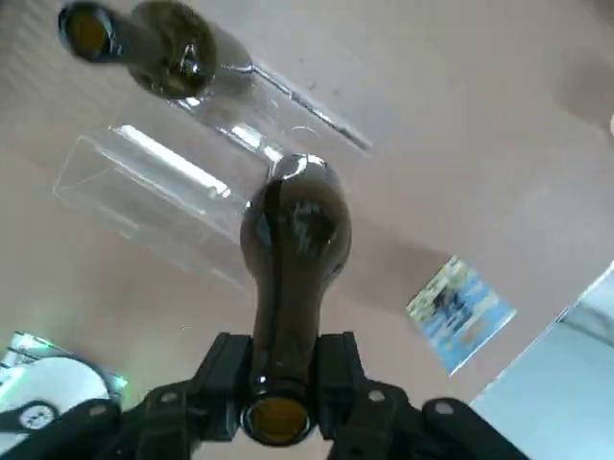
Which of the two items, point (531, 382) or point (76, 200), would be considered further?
point (531, 382)

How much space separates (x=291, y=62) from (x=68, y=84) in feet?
0.992

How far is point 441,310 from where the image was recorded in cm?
56.3

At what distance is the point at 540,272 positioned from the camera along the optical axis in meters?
0.623

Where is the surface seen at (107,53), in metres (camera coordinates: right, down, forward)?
(-0.099, -0.089, 0.180)

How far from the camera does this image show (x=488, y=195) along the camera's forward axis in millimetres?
574

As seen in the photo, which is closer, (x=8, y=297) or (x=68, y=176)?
(x=68, y=176)

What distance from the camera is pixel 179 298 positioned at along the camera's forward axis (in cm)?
61.0

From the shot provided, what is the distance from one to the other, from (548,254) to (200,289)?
57.8 cm

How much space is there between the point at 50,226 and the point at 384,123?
524 millimetres

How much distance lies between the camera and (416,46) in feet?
1.640

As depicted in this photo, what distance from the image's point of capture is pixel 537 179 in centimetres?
56.9

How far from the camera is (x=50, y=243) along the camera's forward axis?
1.868ft

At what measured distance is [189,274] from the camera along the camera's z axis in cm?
59.7

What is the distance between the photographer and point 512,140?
0.547m

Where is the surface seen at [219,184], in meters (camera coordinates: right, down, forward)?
(-0.134, -0.074, 0.550)

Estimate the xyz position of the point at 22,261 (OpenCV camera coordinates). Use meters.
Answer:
(-0.451, 0.043, 0.577)

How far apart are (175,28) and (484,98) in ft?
1.438

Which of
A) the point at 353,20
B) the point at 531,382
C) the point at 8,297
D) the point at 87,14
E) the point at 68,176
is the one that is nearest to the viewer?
the point at 87,14

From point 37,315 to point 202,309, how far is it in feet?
0.896

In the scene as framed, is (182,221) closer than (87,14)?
No

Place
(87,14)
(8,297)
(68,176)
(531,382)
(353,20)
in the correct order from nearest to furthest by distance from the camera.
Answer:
(87,14)
(353,20)
(68,176)
(8,297)
(531,382)

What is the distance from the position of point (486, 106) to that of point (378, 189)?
7.57 inches
